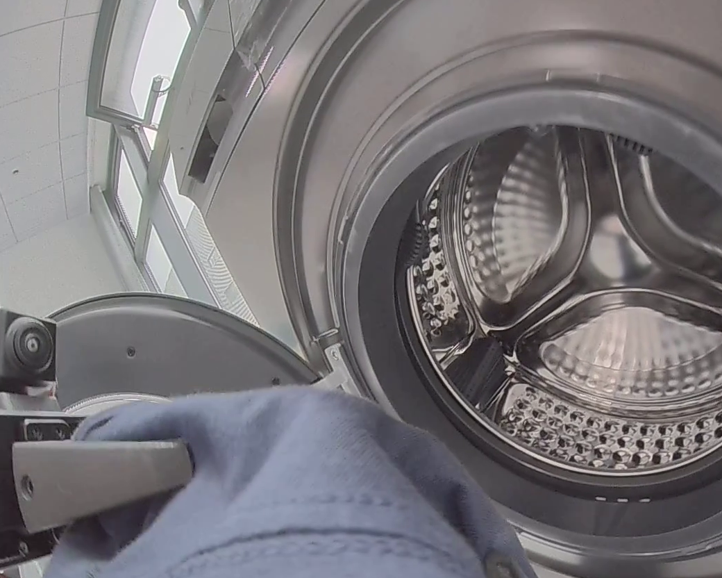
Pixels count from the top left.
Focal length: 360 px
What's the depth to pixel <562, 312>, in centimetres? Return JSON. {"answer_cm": 45}
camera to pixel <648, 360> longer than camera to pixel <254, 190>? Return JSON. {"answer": true}
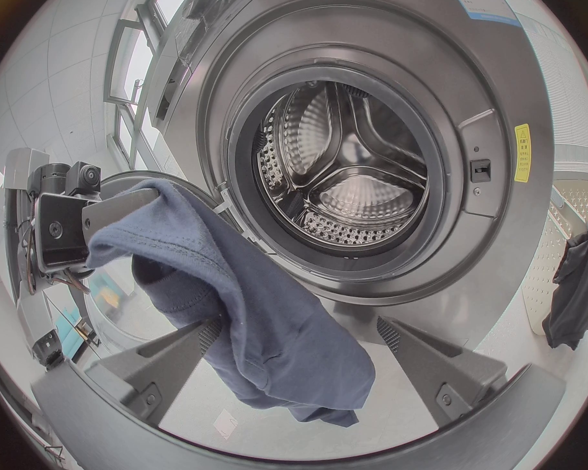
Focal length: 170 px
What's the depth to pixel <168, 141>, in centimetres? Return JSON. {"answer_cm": 29}
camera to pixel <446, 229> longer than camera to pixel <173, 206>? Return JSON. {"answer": true}
